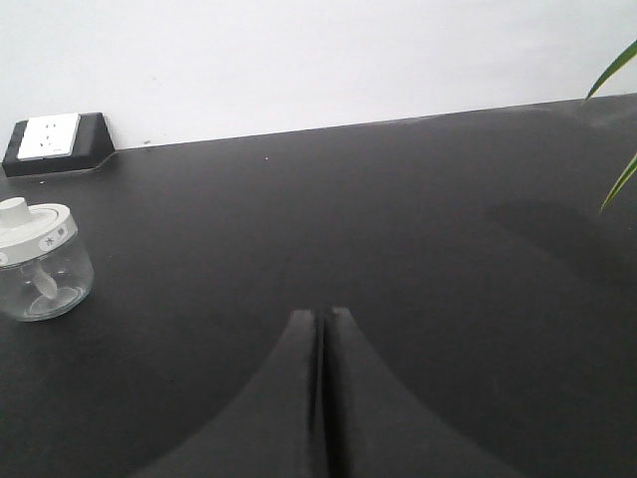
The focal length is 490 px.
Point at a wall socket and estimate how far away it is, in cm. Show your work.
Location: (50, 134)
Opposite edges: (22, 139), (76, 134)
Span in the image = √((76 - 22)² + (139 - 134)²) = 54 px
True span ≈ 8.9 cm
Distance = focal length × true span / span in the image = 490 × 8.9 / 54 = 80.8 cm
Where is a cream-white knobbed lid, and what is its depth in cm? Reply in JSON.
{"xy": [34, 231], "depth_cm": 39.7}
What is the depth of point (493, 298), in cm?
38.4
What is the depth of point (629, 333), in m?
0.336
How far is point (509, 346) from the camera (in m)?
0.336
